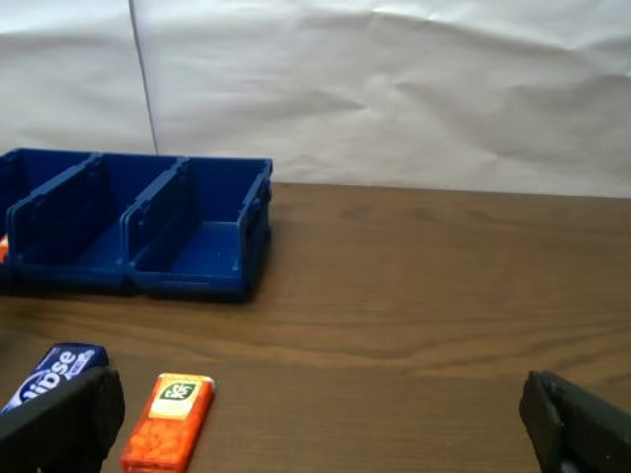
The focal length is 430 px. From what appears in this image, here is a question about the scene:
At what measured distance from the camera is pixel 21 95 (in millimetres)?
579

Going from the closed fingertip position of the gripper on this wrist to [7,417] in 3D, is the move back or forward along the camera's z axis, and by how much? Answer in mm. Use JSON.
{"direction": "back", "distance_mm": 28}

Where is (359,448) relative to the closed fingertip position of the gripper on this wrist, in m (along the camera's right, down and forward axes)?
(0.024, 0.100, 0.164)

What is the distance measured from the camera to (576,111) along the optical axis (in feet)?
1.69

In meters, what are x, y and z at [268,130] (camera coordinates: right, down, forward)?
(-0.060, -0.137, 0.560)

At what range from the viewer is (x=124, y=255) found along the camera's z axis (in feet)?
1.18

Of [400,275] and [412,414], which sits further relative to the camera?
[400,275]

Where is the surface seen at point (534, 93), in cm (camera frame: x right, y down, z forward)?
(26.3, -17.1, 51.0)

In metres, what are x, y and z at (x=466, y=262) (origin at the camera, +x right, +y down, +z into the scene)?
(0.158, 0.027, 0.446)

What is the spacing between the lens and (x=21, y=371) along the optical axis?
1.038 feet

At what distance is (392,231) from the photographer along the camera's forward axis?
0.50m

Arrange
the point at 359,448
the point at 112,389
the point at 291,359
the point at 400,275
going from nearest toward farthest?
the point at 112,389
the point at 359,448
the point at 291,359
the point at 400,275

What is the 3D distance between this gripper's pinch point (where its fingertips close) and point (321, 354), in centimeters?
24.2

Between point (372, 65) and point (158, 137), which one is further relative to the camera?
point (158, 137)

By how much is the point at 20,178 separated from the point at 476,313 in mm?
496

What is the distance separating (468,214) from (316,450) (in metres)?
0.38

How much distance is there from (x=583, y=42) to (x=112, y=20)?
1.785ft

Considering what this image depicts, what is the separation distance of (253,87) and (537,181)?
0.39 metres

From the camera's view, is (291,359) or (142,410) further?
(291,359)

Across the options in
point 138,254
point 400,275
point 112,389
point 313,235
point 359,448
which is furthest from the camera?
point 313,235

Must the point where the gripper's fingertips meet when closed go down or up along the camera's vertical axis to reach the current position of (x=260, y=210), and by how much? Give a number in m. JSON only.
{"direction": "up", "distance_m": 0.056}

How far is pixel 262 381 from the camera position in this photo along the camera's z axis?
30.8 cm

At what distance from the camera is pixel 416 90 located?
51.5cm

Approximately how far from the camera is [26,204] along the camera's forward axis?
1.208 ft

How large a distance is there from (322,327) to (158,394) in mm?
137

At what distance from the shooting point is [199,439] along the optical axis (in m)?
0.27

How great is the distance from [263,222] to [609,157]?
17.86 inches
